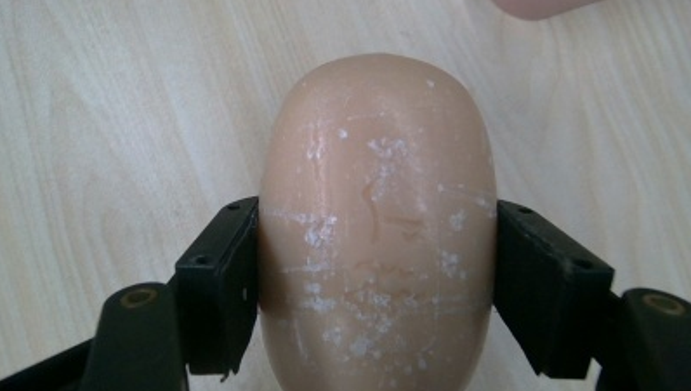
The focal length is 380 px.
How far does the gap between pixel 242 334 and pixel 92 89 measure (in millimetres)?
121

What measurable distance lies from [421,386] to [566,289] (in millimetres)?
33

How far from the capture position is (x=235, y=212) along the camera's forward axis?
8.4cm

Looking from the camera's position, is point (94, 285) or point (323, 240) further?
point (94, 285)

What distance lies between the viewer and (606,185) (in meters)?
0.152

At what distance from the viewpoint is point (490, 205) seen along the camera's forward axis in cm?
8.1

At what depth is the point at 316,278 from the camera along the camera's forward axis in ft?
0.240

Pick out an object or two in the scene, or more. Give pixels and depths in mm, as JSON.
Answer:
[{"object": "soap bar", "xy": [377, 230], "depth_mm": 72}]

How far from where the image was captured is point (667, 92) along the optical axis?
157 millimetres

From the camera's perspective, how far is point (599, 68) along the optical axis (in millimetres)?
156

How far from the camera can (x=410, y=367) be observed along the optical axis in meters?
0.073

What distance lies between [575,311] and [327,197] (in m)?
0.049

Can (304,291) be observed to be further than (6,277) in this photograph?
No

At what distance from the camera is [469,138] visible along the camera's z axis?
0.079 metres

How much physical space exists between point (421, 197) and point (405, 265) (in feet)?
0.044

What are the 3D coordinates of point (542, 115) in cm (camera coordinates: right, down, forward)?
(7.9, -3.2, 15.2)

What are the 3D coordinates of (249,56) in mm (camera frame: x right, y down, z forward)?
(-38, -54, 146)

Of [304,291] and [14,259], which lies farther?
[14,259]
